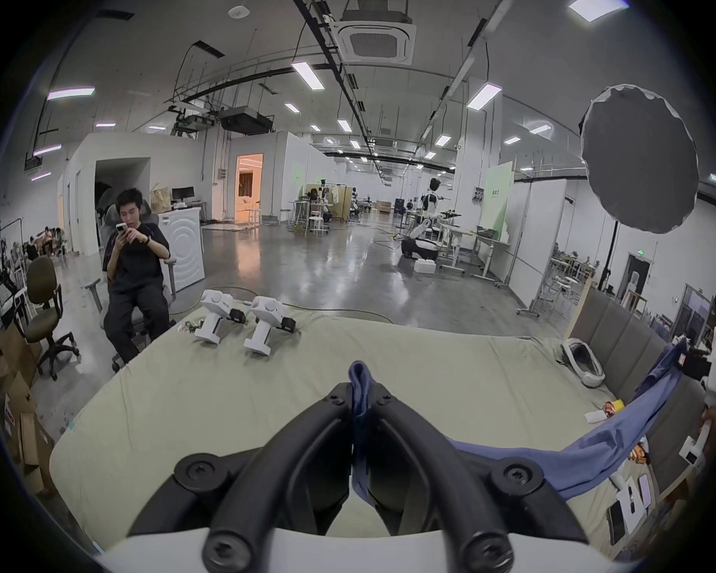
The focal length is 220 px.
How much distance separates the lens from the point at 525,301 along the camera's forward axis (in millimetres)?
2407

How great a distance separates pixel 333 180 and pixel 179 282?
5.92 metres

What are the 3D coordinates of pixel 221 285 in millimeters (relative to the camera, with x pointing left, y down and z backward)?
(1499, -13, -2121)

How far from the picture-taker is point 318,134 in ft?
20.44

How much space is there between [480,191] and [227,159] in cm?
771.1

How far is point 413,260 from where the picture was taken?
3.90 meters

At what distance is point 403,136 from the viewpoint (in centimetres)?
617.2

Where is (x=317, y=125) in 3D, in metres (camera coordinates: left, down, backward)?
(1.356, -5.367, -5.960)

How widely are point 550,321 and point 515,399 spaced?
266.8cm

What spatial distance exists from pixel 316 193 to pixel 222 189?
3.30m

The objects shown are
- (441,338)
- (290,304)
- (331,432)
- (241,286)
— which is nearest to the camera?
(331,432)

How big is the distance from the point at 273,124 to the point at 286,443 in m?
8.10

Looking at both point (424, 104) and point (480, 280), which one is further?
point (424, 104)

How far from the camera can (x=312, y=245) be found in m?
4.13

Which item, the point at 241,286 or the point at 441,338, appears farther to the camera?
the point at 241,286

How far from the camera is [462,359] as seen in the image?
2.436ft

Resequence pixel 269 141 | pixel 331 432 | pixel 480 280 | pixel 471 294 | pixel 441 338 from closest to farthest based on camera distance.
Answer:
pixel 331 432 < pixel 441 338 < pixel 471 294 < pixel 480 280 < pixel 269 141

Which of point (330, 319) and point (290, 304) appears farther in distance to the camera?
point (290, 304)

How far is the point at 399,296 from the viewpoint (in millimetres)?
2413

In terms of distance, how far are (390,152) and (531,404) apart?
7549mm

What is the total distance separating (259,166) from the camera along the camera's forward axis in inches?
232.38

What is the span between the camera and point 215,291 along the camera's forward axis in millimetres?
692

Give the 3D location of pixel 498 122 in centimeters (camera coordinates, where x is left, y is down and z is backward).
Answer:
(-376.7, -446.8, -399.7)
